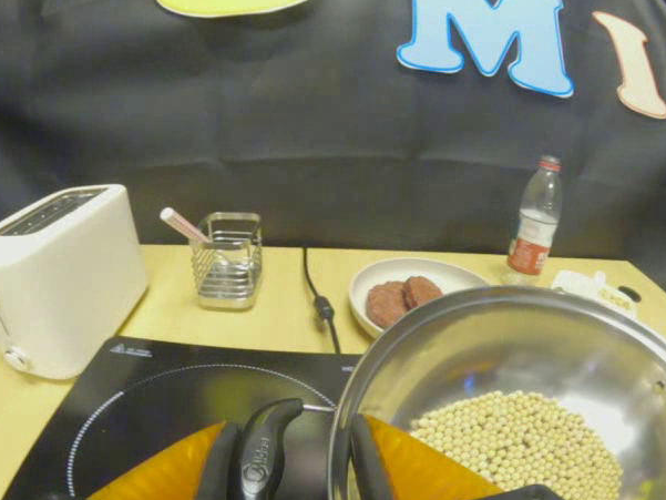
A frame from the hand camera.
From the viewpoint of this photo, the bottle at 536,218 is 478 mm away.
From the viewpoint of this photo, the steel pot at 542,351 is 238 mm away.
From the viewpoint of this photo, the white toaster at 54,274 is 245 mm away.
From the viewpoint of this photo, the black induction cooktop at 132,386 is 234 mm away.
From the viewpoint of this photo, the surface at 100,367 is 248 mm away.
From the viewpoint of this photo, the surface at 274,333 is 407 mm away.
